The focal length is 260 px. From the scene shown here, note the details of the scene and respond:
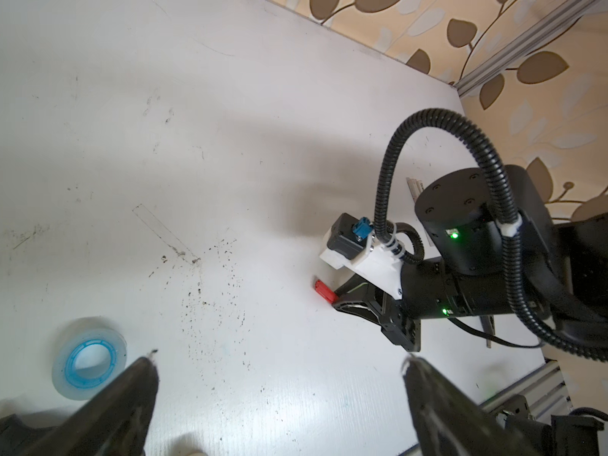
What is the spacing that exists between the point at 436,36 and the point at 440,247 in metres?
0.663

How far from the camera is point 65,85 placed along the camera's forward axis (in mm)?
252

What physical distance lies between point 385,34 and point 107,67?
0.590m

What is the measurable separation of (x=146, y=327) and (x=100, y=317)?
0.041 meters

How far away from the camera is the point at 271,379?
292 millimetres

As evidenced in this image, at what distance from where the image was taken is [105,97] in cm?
27.1

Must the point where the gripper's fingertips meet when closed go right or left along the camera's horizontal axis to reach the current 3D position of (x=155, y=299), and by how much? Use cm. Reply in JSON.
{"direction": "left", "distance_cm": 14.4}

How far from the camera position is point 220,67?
0.367m

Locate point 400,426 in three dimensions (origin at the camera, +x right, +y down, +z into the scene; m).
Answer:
(0.133, 0.262, 0.371)

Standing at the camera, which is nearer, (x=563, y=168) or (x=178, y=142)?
(x=178, y=142)

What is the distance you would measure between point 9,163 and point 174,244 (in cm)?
16.0

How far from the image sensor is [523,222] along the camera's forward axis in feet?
0.586

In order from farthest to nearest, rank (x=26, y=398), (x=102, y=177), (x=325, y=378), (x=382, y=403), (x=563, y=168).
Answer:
(x=563, y=168) > (x=382, y=403) > (x=325, y=378) > (x=102, y=177) > (x=26, y=398)

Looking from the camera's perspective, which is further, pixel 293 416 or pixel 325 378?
pixel 325 378

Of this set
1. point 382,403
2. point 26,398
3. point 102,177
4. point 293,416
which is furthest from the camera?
point 382,403

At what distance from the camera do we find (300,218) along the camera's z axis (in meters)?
0.371

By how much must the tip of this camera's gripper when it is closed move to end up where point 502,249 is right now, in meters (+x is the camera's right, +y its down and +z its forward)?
(0.151, -0.036, 0.104)

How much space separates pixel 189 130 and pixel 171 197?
0.298ft

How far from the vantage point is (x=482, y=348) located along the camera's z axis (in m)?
0.522

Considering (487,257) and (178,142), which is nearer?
(487,257)

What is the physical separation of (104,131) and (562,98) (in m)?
0.951

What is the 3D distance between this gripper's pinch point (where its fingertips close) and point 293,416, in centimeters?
25.2

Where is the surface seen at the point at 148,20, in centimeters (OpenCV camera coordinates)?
(-21.2, -26.2, 32.5)

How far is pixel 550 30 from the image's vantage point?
0.671m

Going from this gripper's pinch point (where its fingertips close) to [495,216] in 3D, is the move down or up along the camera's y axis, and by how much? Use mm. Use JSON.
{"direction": "up", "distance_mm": 58}

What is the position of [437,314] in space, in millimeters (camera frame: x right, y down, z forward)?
(127, 78, 257)

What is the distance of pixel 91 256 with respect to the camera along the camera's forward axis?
0.750 feet
